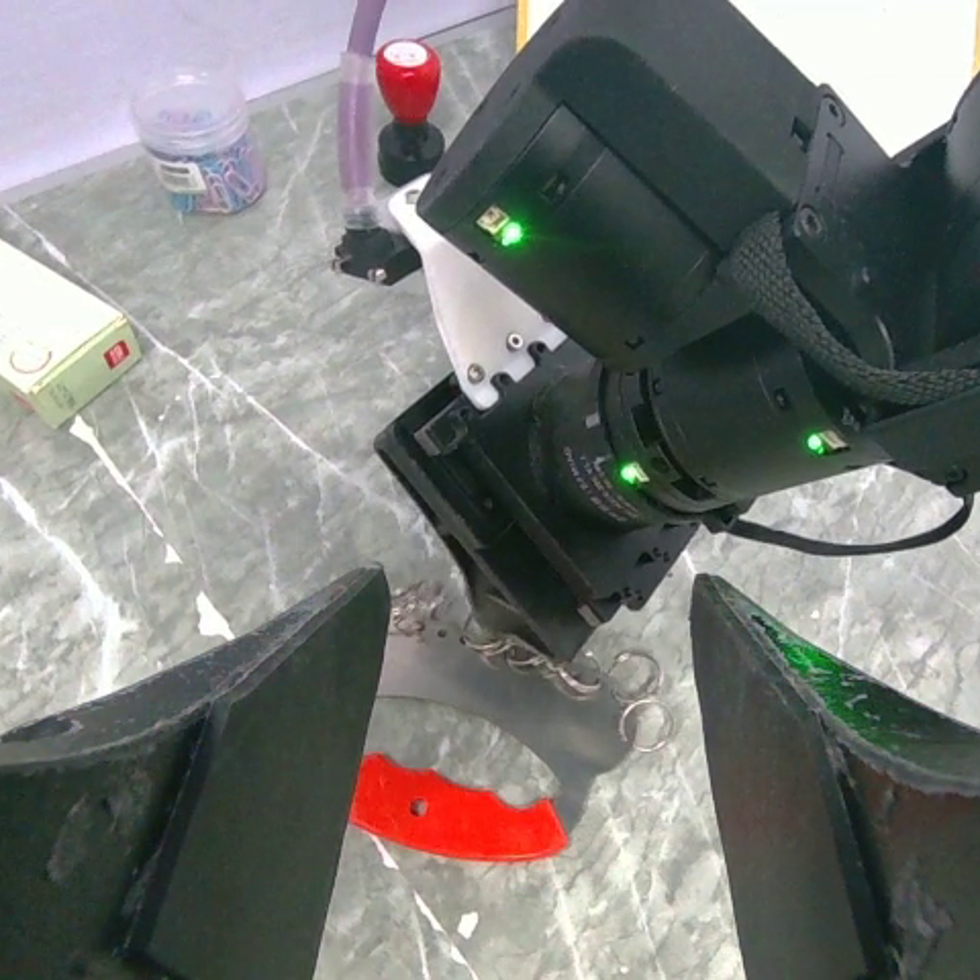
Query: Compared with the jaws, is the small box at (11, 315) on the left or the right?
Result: Looks like left.
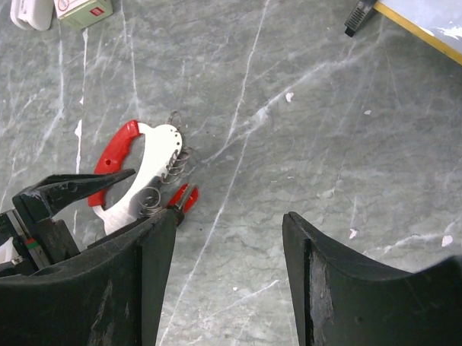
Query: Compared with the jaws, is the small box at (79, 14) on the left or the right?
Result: Looks like left.
